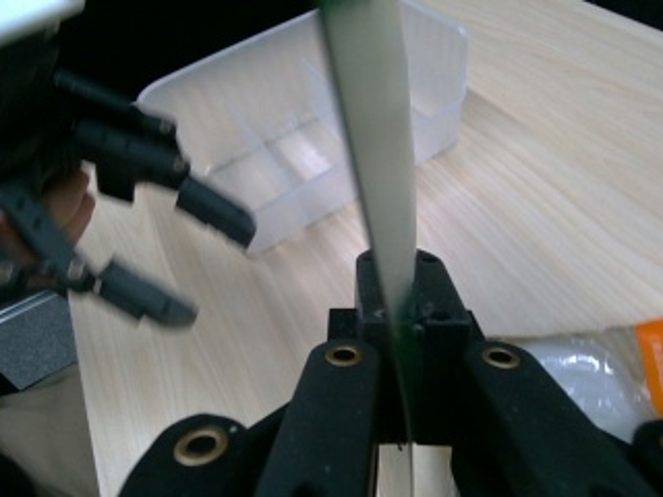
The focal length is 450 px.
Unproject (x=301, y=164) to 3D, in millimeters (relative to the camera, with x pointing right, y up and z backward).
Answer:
(-27, 77, -414)

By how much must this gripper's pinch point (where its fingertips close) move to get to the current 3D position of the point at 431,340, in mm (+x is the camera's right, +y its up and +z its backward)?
(3, -8, 39)

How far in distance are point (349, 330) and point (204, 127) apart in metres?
0.355

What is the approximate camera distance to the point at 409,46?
1.322ft

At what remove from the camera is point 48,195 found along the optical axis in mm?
222

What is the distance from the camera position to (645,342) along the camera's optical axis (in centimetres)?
22.8

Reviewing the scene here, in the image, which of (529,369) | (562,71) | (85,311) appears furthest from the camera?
(562,71)

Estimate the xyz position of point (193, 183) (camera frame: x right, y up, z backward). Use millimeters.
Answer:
(-65, 31, -215)

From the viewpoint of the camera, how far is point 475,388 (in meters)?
0.065

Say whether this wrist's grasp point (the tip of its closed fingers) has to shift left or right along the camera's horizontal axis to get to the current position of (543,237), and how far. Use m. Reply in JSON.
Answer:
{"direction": "right", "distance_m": 0.139}

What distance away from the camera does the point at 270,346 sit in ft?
1.003

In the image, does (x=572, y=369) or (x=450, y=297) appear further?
(x=572, y=369)

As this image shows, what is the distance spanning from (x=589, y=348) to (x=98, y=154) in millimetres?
262

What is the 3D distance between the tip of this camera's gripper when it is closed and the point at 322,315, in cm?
20.5

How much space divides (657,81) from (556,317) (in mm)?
273

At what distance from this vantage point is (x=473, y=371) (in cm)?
6.7

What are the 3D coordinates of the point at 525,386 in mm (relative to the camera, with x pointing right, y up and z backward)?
(27, -19, -62)

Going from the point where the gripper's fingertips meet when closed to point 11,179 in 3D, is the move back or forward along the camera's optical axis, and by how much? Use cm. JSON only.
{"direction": "forward", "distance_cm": 7.5}

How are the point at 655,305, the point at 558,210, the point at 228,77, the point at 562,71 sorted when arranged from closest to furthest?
1. the point at 655,305
2. the point at 558,210
3. the point at 228,77
4. the point at 562,71

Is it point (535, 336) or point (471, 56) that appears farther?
point (471, 56)

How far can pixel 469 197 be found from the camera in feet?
1.155

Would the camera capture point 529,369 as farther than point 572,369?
No

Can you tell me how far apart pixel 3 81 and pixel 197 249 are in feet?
0.674

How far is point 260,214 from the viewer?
1.039 feet

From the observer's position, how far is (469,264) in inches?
12.40

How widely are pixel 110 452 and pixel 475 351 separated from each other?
0.940 feet

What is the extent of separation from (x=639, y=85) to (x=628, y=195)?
142 millimetres
